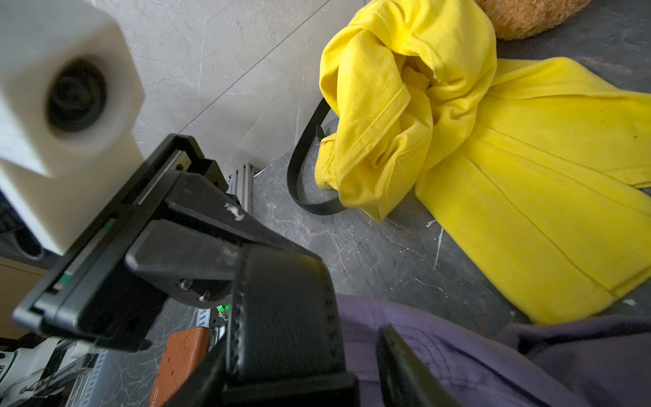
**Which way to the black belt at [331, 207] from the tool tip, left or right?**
right

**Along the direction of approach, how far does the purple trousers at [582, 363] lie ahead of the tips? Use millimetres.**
41 mm

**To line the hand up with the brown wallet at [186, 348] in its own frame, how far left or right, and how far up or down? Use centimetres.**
left: 21.8 cm, then down: 29.0 cm

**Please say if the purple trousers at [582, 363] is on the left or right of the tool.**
right

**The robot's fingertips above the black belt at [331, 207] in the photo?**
no

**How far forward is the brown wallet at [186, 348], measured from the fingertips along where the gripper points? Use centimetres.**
18.0 cm

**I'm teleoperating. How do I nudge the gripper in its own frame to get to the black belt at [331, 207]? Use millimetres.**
right: 26 mm, then down: 90 mm, then forward: 283 mm

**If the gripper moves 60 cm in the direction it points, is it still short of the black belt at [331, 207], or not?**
no

